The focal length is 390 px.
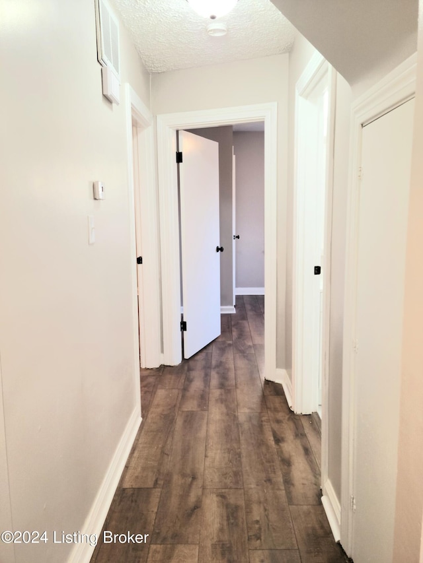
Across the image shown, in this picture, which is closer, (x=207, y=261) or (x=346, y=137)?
(x=346, y=137)

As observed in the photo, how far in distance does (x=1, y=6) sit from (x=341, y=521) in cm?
200

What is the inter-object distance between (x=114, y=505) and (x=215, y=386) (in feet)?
4.50

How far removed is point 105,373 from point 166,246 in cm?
164

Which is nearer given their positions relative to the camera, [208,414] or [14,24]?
[14,24]

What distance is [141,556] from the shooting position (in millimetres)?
1535

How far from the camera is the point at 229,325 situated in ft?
15.5

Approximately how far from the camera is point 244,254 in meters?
6.24

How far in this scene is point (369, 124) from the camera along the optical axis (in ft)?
4.13

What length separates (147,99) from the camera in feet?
9.78

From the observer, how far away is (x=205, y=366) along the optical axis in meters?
3.47

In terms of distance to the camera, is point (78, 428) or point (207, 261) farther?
point (207, 261)

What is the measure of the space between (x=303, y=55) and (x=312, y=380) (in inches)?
78.3

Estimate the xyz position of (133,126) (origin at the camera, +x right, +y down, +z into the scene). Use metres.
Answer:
(-0.60, -1.20, 3.06)

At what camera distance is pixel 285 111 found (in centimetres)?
285

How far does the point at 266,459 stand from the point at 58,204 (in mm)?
1683

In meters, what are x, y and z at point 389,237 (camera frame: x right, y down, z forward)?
(0.50, -0.13, 1.12)

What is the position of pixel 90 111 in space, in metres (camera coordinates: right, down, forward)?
(-0.52, -0.73, 1.69)

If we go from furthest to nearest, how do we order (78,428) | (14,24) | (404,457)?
(78,428) > (14,24) > (404,457)

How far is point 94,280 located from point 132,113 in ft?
4.90

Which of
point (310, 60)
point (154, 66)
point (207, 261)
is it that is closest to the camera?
point (310, 60)

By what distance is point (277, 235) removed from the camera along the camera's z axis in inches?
118

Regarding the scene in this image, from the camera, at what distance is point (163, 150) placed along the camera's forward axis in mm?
3191
